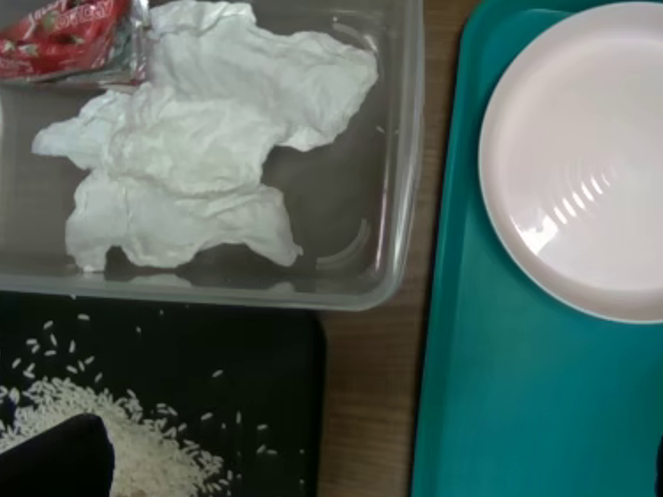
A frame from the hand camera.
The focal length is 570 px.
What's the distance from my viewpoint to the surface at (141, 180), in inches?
13.1 inches
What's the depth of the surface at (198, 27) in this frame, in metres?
0.340 metres
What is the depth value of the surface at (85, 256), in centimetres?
33.8 centimetres
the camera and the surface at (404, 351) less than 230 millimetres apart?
no
